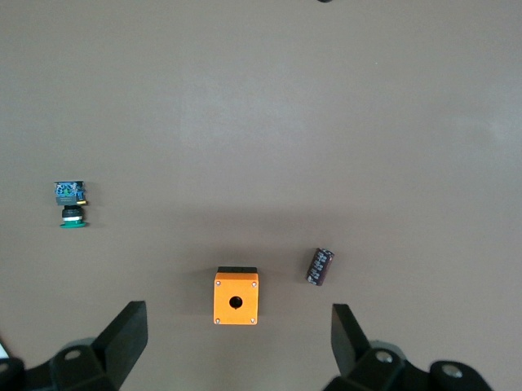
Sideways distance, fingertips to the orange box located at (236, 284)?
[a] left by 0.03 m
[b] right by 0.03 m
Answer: [a] left by 0.03 m
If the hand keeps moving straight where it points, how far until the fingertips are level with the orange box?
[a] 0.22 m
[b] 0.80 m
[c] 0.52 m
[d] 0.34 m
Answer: [d] 0.34 m
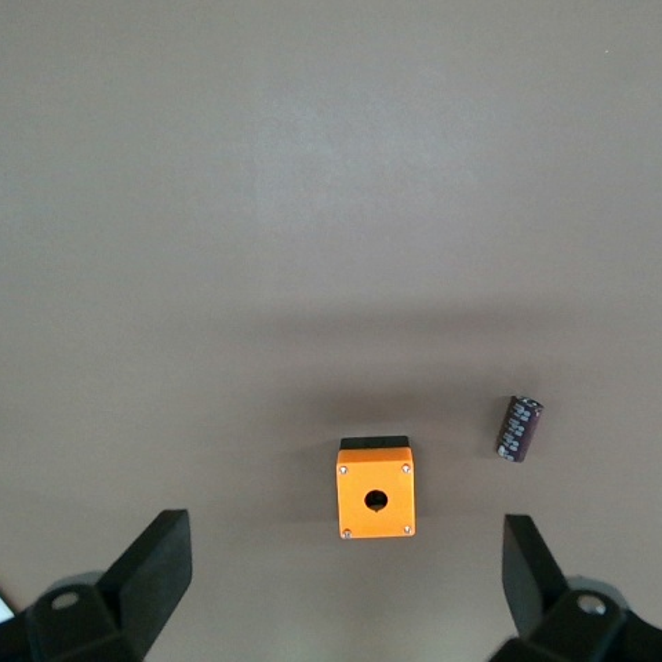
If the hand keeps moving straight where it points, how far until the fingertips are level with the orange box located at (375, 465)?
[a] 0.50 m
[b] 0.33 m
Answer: [b] 0.33 m
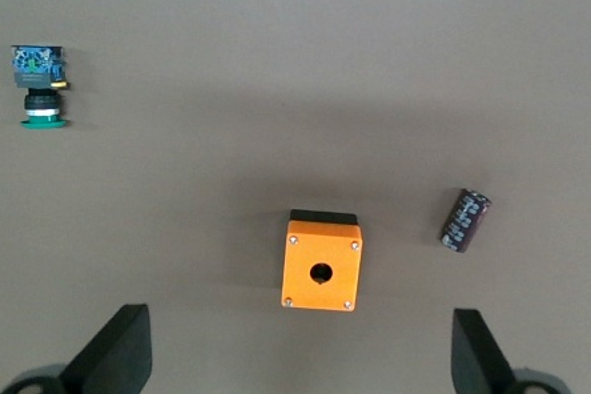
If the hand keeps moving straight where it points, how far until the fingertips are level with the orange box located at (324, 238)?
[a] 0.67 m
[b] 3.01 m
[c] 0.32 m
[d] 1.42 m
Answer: [c] 0.32 m
